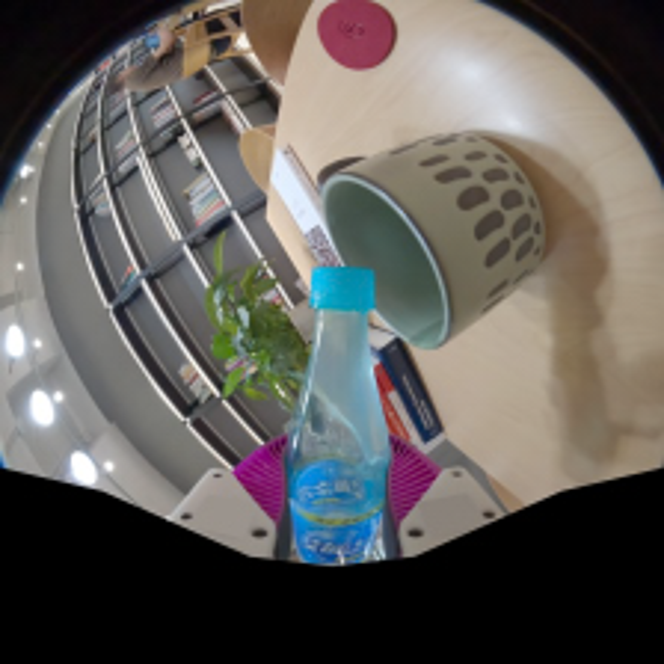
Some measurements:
**Is pixel (x=514, y=487) at a shallower depth than pixel (x=185, y=455)? True or false?**
true

**distance camera pixel (x=318, y=226)
I need it in metres.**
about 0.40 metres

**Out of pixel (x=452, y=200) and pixel (x=232, y=398), which is closer in?**
pixel (x=452, y=200)

**Depth reading at pixel (x=176, y=484)? I need it in metres.**
about 2.09 metres

